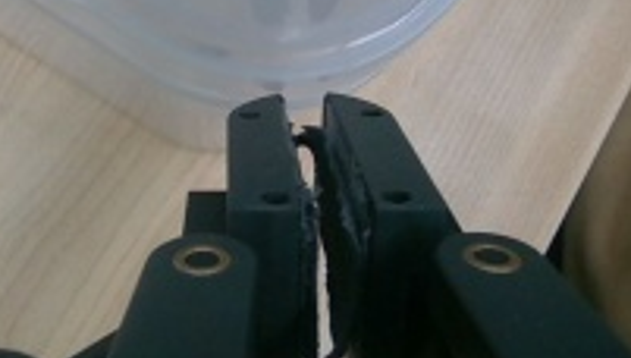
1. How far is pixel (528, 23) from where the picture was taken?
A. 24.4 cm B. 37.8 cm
A. 24.4 cm
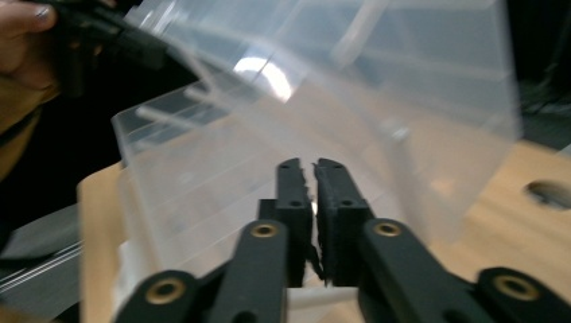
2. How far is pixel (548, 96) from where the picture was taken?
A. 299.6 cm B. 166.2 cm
B. 166.2 cm
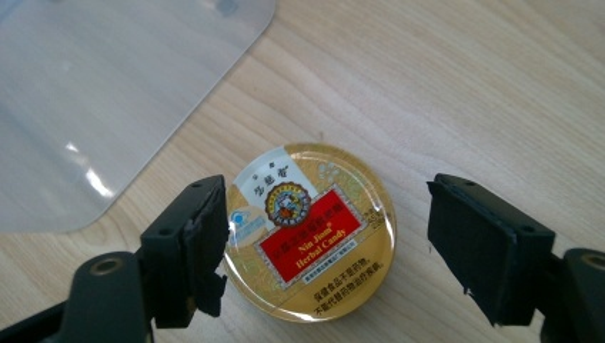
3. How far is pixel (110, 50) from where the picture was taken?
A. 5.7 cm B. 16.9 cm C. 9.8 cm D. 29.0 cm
B. 16.9 cm
